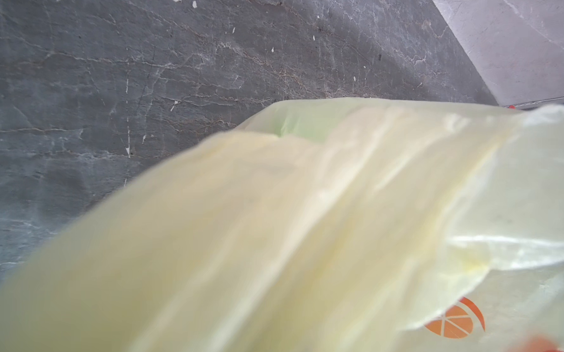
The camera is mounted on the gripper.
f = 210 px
Operator: Compared with pixel (30, 15), is pixel (276, 53) closer to the camera? Yes or no?
Robot: no
Operator: Compared with pixel (465, 48), is pixel (201, 56) closer to the camera? Yes or no?
Robot: yes
Operator: Compared with pixel (57, 139), is pixel (381, 36) closer to the camera? Yes or no?
Robot: no
Operator: What's the distance to pixel (39, 106) from the camera position in mm?
Robot: 117
Operator: How far do you reckon pixel (201, 56) is from pixel (465, 48) in mm?
Robot: 591
Operator: dist pixel (276, 53) to pixel (57, 139) in mm?
Robot: 178
Operator: If you measured straight from pixel (381, 36) to pixel (30, 15) with a ruler, what would you get in mm?
Robot: 348
